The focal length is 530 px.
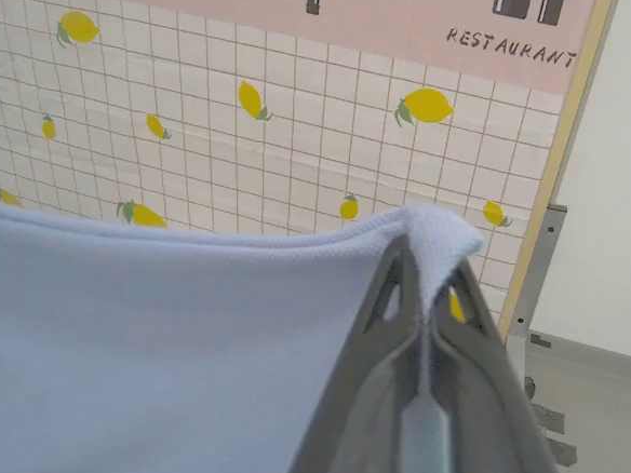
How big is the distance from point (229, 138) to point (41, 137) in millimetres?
406

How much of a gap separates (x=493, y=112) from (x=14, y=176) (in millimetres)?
958

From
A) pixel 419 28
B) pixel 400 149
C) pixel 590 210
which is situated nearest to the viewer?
pixel 419 28

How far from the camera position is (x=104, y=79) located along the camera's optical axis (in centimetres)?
94.9

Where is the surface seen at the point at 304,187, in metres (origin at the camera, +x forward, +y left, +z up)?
(0.897, 0.016, 0.081)

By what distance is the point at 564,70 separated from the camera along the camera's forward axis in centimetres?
65.1

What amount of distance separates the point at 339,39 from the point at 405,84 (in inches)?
4.50

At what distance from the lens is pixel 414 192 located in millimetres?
785

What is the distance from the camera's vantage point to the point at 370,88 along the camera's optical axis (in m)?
0.768

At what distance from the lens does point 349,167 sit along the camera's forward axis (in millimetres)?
846

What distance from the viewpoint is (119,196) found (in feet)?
3.522

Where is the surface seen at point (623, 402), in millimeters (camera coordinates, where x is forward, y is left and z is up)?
(1004, -617, -337)

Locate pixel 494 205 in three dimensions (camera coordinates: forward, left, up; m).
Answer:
(0.776, -0.270, 0.045)

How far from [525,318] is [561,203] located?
0.263m

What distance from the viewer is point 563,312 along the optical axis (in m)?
1.018

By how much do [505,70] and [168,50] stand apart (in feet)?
1.725

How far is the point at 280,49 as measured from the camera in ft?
2.610

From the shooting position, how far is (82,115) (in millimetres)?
1009

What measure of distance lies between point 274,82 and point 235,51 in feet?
0.250

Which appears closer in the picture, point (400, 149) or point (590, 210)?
point (400, 149)

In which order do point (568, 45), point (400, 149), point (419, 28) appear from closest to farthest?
point (568, 45) → point (419, 28) → point (400, 149)

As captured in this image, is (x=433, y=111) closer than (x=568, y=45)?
No

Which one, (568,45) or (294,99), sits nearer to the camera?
(568,45)
